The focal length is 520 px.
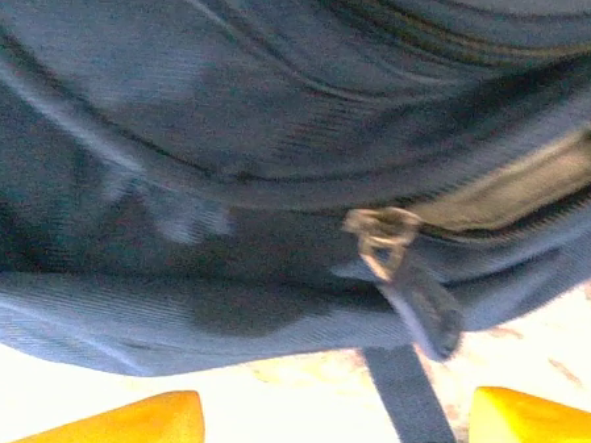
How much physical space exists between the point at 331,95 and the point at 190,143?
2.5 cm

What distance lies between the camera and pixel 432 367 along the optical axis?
239 millimetres

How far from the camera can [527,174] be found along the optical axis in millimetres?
115

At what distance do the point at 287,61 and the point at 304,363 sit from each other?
16.4cm

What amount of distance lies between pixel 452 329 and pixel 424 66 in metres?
0.053

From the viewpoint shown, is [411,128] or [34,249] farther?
[34,249]

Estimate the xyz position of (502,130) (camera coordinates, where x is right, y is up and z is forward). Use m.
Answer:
(0.034, 0.015, 0.083)

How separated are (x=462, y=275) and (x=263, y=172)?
2.13 inches

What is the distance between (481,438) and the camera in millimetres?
87

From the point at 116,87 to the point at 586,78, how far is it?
0.078 m

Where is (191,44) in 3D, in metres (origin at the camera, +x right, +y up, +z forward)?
(-0.016, 0.028, 0.083)

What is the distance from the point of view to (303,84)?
8.2 centimetres

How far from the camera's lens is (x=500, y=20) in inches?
2.70

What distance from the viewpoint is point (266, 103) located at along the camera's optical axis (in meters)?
0.083

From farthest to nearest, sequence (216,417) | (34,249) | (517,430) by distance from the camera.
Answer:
(216,417) → (34,249) → (517,430)

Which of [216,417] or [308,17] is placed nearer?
[308,17]

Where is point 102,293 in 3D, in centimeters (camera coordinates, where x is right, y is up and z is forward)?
(-3.8, -1.4, 10.5)

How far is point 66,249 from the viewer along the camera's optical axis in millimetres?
108

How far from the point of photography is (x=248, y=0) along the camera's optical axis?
7.9 cm

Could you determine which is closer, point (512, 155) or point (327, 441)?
point (512, 155)

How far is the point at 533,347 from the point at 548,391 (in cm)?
2.4

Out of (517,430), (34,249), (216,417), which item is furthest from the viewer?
(216,417)

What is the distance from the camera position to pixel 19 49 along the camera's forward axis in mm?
86
